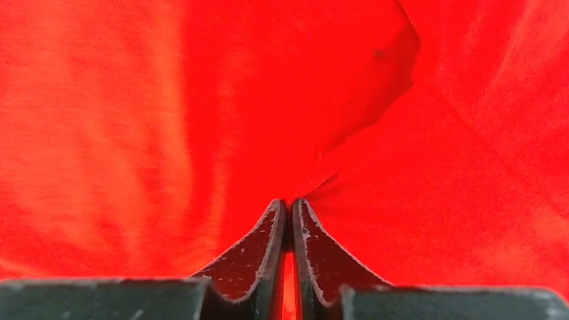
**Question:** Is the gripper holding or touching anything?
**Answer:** Its closed tips are at a fold in the red cloth and seem to be touching or pinching it.

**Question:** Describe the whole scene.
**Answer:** Bright red fabric fills nearly the whole view, with soft folds and a darker crease toward the upper right. Two dark gripper fingers come in from the bottom edge and meet near the middle of the cloth.

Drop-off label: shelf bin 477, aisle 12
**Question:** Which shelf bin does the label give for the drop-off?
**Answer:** Bin 477

**Question:** How long is a straight line from the fingertips to the red cloth at [299, 112] (mm)? Roughly is fine. Leave out the unit.
**Answer:** 46

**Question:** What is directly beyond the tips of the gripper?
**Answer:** Red fabric

